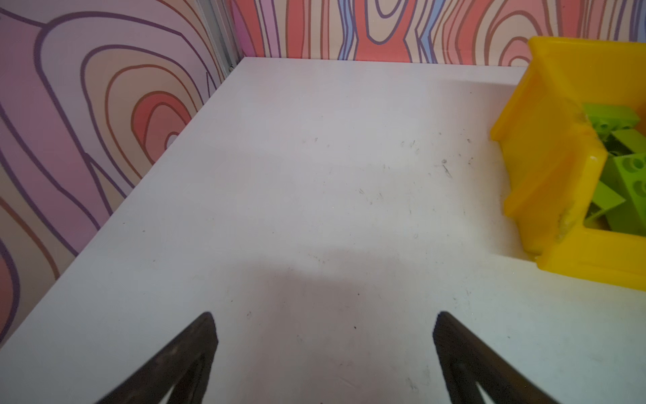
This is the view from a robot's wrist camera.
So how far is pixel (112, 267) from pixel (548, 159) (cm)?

About 33.4 centimetres.

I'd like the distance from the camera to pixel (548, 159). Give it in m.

0.150 metres, roughly.

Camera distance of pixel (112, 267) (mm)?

Around 186 millimetres.

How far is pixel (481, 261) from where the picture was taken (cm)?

Approximately 16.8 centimetres.

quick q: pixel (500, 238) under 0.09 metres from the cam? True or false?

false

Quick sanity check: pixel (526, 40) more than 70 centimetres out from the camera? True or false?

false

